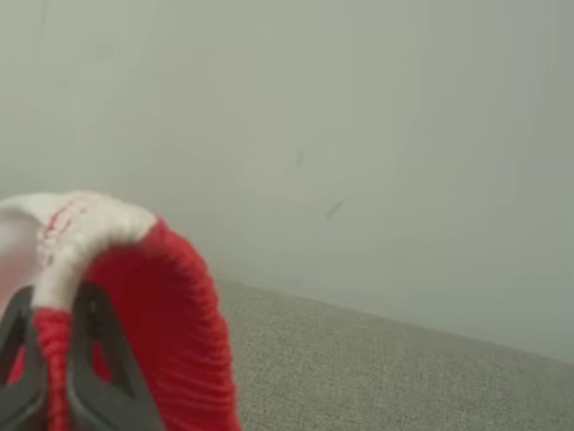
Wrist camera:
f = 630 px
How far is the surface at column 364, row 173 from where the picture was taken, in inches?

20.1 inches

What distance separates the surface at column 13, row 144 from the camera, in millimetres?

565 millimetres

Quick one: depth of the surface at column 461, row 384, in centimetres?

34.0 centimetres

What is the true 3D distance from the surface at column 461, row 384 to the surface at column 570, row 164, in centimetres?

20.1 centimetres

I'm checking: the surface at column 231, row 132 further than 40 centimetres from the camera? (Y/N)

Y

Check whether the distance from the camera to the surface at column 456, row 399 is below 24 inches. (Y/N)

Y

